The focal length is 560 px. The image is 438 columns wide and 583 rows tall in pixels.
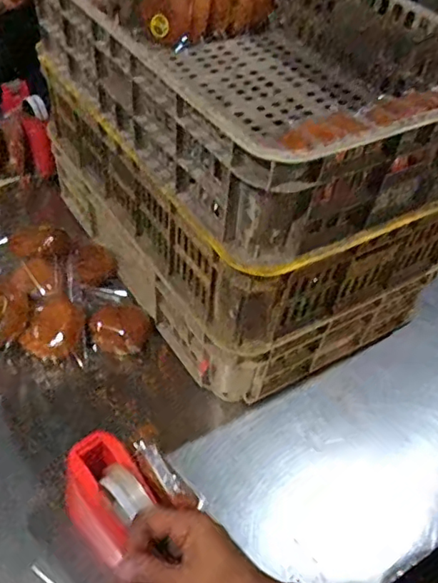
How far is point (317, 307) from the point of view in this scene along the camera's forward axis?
706 millimetres

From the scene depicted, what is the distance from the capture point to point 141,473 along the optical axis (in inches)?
23.70

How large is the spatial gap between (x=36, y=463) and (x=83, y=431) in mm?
72

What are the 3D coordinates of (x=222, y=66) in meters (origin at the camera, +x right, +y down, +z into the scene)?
(0.005, -0.356, 0.901)

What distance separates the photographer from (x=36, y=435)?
2.379 ft

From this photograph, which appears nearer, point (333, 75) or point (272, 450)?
point (272, 450)

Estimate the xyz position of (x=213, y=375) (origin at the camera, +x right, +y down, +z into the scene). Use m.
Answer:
(-0.007, 0.118, 0.765)

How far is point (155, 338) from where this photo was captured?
837 mm

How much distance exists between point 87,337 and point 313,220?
394 mm

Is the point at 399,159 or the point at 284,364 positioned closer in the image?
the point at 399,159

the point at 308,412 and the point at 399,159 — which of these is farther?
the point at 308,412

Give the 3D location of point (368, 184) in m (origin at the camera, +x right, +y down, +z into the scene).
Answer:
(0.152, -0.108, 0.580)

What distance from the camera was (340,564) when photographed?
2.109 ft

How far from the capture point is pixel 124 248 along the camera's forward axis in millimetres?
873

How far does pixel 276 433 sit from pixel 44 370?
33.6cm

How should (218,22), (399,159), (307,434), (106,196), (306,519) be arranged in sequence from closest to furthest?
1. (399,159)
2. (306,519)
3. (307,434)
4. (106,196)
5. (218,22)

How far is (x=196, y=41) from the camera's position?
2.968 feet

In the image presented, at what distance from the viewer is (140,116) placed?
25.70 inches

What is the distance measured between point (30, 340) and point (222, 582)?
0.495 metres

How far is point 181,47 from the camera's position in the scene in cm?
89.5

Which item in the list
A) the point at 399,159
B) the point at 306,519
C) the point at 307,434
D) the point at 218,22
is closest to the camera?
the point at 399,159

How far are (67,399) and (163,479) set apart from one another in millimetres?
230

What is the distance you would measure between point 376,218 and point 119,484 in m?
0.400
